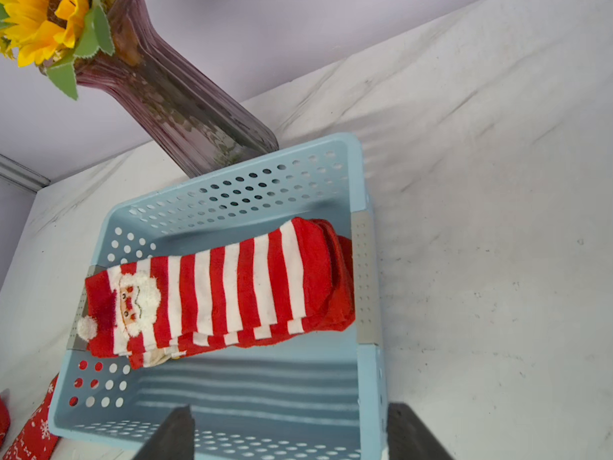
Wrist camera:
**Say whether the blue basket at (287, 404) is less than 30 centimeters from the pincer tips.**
Yes.

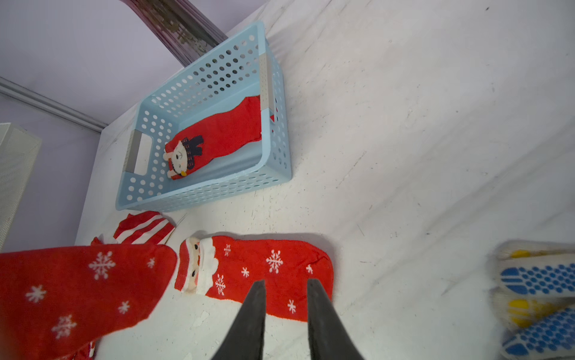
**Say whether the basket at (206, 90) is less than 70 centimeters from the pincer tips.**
Yes.

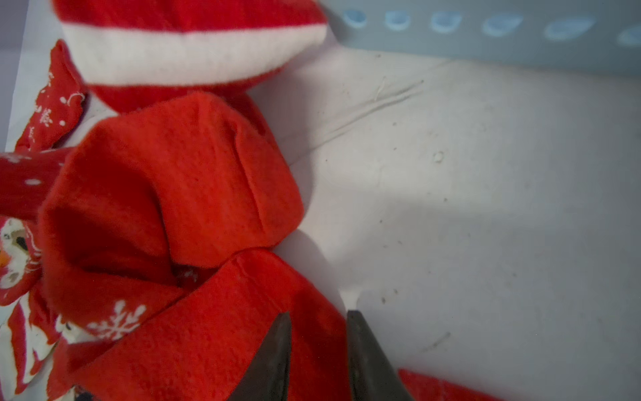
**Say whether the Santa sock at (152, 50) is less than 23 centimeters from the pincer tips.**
Yes.

